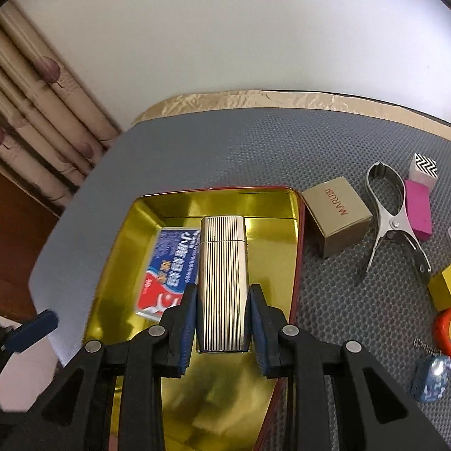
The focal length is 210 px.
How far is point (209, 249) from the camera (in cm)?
11.9
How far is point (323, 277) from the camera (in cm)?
16.2
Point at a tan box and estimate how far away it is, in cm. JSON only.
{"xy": [337, 215], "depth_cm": 13.7}
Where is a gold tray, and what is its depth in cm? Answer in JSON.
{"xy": [113, 257], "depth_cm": 19.6}
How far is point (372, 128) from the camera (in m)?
0.214
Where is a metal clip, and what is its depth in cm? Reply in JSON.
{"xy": [389, 222], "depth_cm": 13.9}
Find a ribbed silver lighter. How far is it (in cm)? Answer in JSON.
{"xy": [223, 278], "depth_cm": 11.1}
